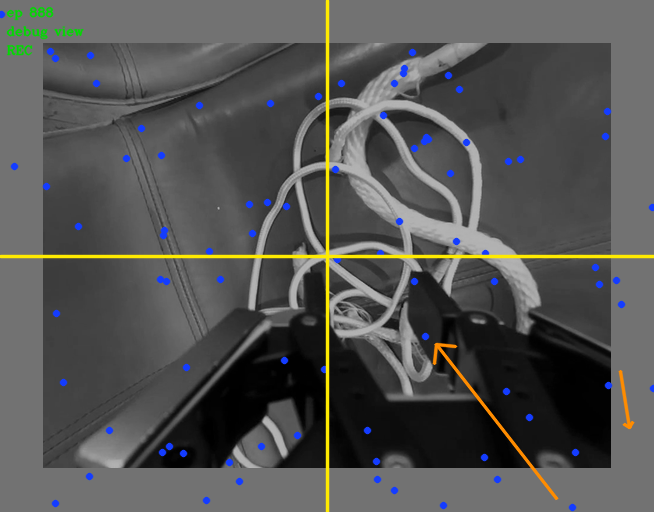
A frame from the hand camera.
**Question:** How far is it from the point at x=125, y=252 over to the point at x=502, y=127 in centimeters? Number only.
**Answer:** 29.4

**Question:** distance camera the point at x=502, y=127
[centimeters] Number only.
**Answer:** 32.1

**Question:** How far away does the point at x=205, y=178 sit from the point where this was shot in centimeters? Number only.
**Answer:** 35.8

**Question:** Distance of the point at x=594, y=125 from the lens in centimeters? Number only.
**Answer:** 31.2

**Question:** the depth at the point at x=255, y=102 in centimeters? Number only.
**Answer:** 34.6

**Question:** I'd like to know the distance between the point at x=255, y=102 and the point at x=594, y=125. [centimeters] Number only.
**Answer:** 24.5

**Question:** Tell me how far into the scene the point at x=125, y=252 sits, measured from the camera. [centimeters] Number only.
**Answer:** 32.4

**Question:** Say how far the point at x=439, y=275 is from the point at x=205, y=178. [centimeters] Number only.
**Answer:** 20.5

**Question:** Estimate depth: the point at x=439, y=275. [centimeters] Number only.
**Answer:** 33.9

